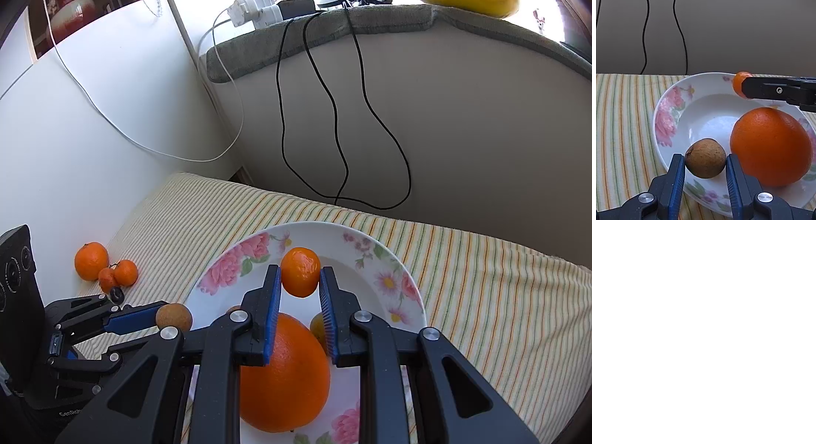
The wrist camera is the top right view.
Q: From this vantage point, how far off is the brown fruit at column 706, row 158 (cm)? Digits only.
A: 11.2
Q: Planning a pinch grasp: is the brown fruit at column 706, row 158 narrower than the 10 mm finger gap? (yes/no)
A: No
